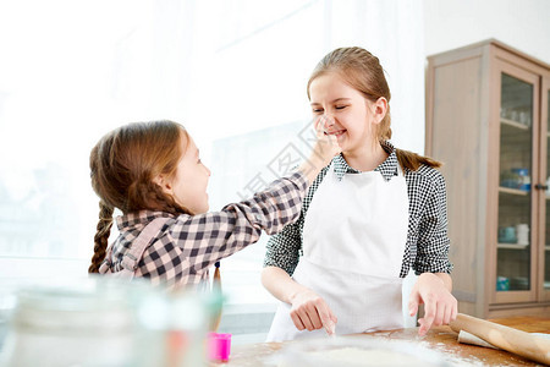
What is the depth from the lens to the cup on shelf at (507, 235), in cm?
273.0
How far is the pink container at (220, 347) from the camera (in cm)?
67.1
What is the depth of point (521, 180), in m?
2.854
